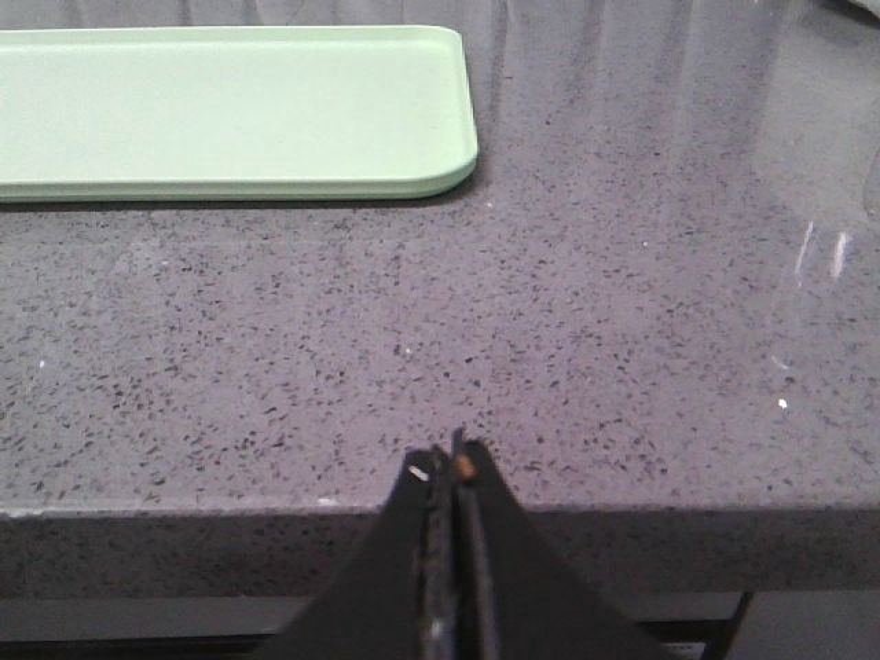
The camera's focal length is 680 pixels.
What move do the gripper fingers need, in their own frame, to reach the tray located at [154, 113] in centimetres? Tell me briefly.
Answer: 16.4cm to the left, 4.2cm up and 30.1cm forward, gripper frame.
